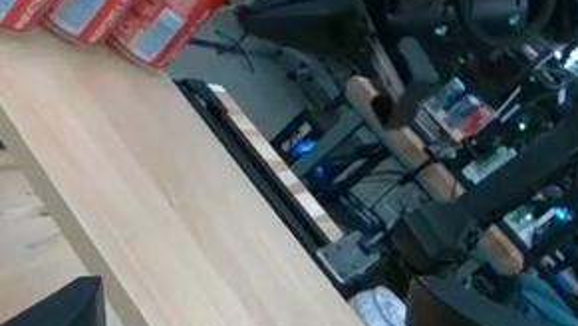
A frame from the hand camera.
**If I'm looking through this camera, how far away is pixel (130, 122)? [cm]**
37.0 centimetres

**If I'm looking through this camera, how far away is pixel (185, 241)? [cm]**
32.1 centimetres

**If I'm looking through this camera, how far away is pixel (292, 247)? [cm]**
41.9 centimetres

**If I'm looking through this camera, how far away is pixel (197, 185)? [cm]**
38.0 centimetres

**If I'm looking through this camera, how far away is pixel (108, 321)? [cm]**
45.0 centimetres

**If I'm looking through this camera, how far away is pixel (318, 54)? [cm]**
46.7 centimetres

